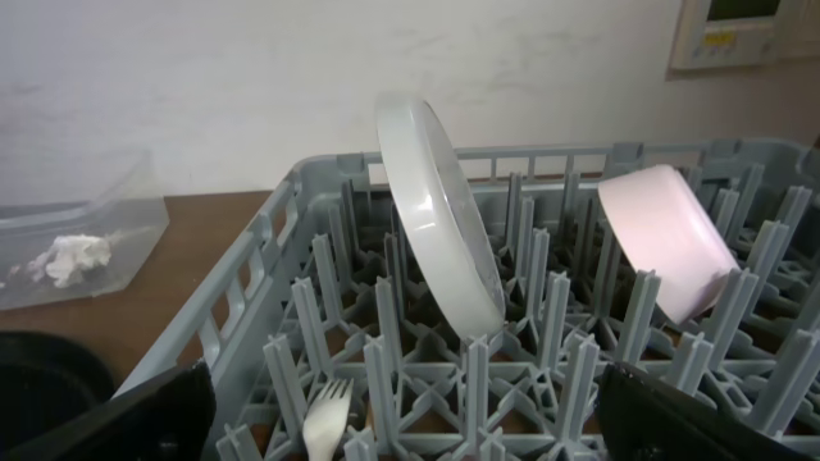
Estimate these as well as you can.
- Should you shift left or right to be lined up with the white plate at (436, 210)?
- Right, no doubt.
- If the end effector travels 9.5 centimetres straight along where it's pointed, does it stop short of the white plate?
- Yes.
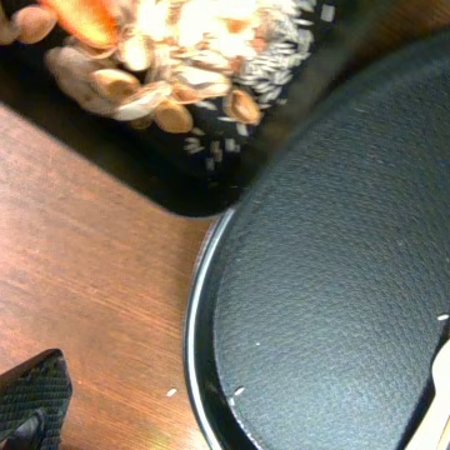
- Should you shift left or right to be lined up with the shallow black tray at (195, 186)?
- Left, no doubt.
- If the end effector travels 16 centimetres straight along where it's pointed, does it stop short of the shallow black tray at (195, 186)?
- No.
